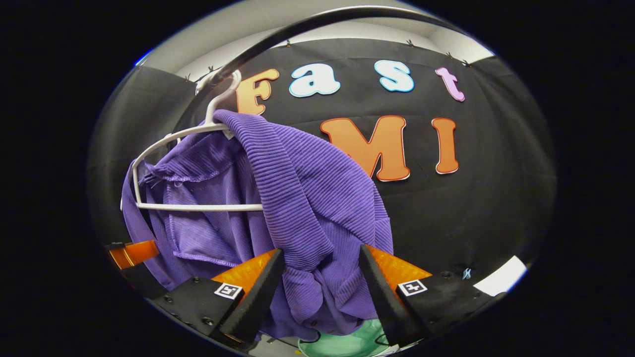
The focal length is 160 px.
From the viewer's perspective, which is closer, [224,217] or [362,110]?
[224,217]

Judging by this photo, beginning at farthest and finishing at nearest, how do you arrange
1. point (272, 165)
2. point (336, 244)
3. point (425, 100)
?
point (425, 100), point (336, 244), point (272, 165)

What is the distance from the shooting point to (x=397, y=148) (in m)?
0.625

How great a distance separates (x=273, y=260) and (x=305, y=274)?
56 millimetres

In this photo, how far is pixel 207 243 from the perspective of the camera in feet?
0.508

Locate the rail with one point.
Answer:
[278, 34]

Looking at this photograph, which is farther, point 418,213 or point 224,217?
point 418,213

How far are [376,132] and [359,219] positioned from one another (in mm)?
595

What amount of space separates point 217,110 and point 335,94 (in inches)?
25.20

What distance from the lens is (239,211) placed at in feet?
0.535

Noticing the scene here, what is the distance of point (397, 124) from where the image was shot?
607 millimetres

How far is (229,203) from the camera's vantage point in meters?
0.159

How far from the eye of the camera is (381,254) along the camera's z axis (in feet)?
0.394

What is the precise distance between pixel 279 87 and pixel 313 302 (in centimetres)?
89.6

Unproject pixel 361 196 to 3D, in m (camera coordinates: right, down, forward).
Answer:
(0.044, 0.016, 0.157)

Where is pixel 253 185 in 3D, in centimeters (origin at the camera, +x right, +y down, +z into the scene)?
(-6.8, 0.3, 15.8)

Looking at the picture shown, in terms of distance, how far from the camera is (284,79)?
64.1 centimetres

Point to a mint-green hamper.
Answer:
(348, 340)

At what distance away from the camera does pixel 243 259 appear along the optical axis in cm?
16.6
